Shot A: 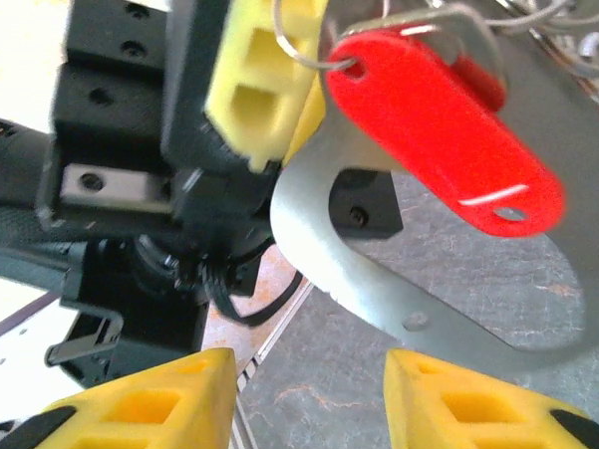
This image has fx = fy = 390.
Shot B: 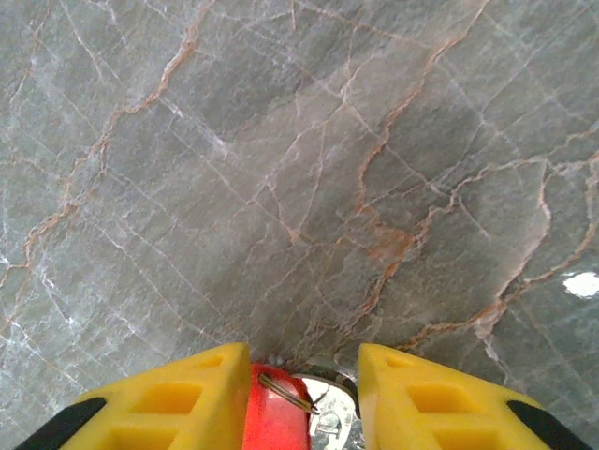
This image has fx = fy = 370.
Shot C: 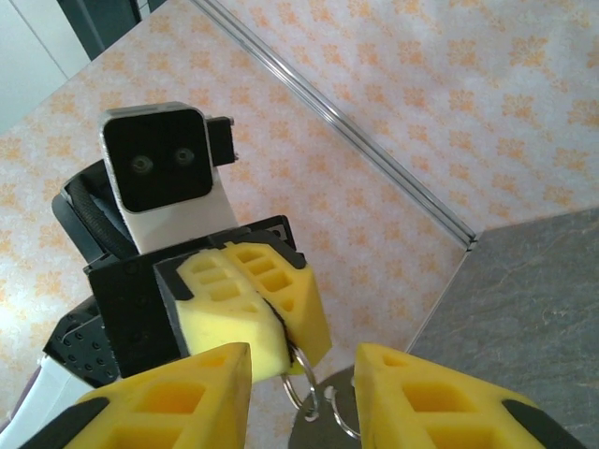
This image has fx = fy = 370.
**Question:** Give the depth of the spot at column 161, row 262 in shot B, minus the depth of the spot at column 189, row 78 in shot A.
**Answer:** 1.3 inches

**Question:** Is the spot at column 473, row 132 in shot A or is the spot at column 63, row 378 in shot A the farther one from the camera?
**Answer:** The spot at column 63, row 378 in shot A

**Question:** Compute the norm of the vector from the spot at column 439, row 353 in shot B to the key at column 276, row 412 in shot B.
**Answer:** Roughly 1.8 inches

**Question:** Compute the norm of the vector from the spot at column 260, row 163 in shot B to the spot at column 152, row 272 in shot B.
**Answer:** Roughly 1.8 inches

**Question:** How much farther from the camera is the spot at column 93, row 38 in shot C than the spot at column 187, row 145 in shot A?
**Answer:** 96.2 inches

